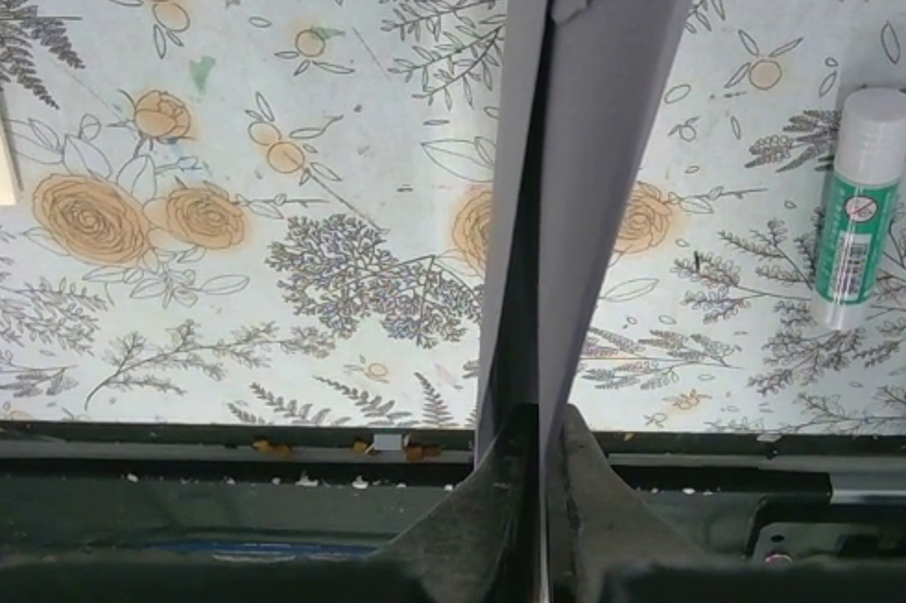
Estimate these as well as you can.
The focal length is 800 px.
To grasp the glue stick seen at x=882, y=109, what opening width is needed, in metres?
0.020 metres.

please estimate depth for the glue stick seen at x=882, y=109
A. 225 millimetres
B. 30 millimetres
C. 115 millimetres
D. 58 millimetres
A

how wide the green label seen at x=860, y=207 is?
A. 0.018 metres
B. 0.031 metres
A

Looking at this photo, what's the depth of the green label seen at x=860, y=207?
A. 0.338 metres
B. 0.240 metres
B

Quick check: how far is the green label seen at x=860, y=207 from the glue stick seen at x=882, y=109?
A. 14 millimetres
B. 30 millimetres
B

